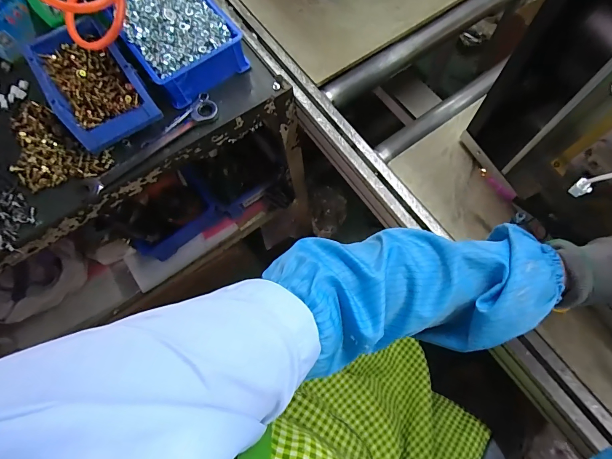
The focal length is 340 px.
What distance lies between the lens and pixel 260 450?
0.745 ft

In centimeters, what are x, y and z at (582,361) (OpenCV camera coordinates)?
(35.0, 16.5, 40.5)

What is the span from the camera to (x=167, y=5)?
1.726 feet

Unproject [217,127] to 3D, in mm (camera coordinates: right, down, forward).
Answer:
(-132, -157, 522)

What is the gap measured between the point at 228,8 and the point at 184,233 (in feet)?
1.696

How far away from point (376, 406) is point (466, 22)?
715mm

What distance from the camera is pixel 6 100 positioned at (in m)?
0.561

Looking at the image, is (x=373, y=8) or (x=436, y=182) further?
(x=373, y=8)

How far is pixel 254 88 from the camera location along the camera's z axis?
548 millimetres

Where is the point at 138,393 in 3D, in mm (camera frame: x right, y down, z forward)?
(-70, 69, 152)

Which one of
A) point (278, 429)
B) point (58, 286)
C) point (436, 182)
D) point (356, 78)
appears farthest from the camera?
point (58, 286)

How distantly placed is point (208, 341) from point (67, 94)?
48.4cm

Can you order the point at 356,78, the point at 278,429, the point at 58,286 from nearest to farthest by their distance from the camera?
the point at 278,429 < the point at 356,78 < the point at 58,286

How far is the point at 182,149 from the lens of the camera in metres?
0.520

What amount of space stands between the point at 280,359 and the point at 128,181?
40.4 centimetres

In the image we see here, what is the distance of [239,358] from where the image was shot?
19.8 centimetres

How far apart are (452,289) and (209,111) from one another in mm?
444

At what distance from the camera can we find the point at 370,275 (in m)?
0.269

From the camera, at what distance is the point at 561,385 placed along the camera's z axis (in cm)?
39.3

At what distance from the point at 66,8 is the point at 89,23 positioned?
17.6cm

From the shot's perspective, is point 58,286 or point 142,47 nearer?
point 142,47

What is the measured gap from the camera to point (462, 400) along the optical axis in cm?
88.6

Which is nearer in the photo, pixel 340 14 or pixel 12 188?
pixel 12 188
